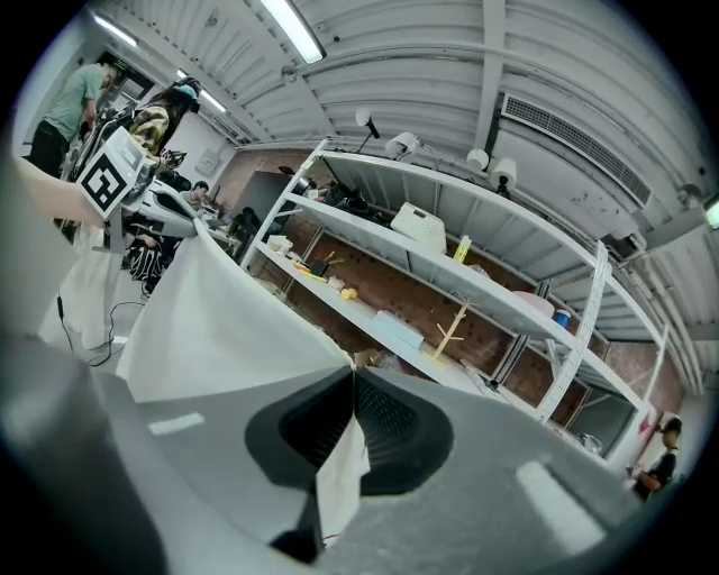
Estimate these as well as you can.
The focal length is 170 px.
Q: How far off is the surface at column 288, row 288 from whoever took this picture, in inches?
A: 66.3 inches
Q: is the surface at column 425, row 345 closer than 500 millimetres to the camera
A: no
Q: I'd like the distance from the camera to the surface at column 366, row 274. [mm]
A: 1469 millimetres
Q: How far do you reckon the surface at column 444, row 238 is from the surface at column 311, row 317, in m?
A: 1.308 metres
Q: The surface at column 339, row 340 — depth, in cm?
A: 145.3 centimetres
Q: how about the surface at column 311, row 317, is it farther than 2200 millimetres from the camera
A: no
